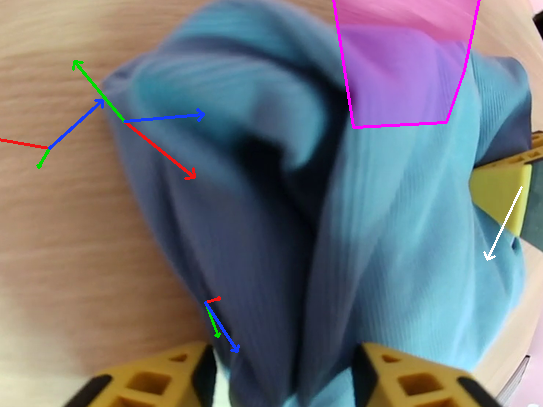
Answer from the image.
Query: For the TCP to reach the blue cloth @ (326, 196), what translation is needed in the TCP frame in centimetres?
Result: It's 1.0 cm to the right, 4.9 cm up and 1.6 cm forward.
